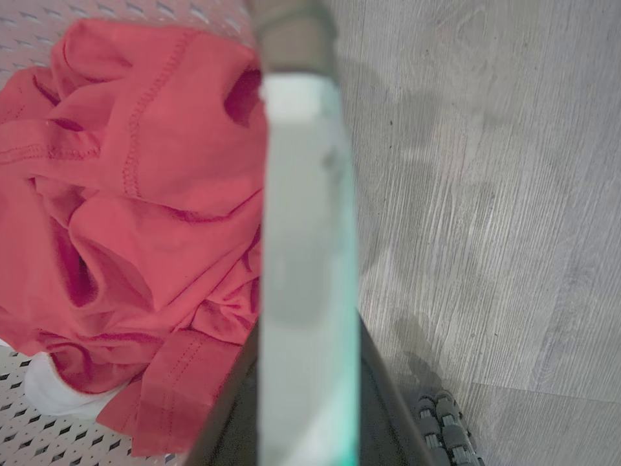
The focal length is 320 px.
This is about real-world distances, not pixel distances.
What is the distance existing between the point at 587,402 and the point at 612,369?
4.8 centimetres

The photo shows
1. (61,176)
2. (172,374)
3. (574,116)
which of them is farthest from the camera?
(574,116)

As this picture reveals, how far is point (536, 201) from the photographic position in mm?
369

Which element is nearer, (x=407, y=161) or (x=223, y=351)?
(x=223, y=351)

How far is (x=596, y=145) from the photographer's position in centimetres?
35.5

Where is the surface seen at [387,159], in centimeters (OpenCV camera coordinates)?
(9.4, -9.0, 39.2)

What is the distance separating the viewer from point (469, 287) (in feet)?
1.221

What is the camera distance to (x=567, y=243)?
0.354 metres

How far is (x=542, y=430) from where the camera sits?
37.4 cm

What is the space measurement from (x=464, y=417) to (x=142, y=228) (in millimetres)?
425

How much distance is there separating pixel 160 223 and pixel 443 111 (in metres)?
0.348

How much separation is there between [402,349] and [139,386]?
30.8 centimetres

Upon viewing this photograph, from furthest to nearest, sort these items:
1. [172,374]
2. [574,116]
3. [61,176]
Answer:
1. [574,116]
2. [172,374]
3. [61,176]

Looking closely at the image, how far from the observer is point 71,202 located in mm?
155

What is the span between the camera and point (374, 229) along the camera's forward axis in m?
0.404

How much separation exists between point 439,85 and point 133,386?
41.0 cm

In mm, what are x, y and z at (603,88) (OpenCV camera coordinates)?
(326, -161, 346)

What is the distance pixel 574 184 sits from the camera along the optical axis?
361 millimetres

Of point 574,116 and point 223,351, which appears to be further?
point 574,116

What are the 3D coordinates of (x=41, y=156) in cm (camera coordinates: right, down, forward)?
(-12.3, -3.5, 14.0)

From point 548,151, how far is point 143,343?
1.451ft

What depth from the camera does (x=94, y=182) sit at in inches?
5.55

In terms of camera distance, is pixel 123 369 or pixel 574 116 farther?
pixel 574 116
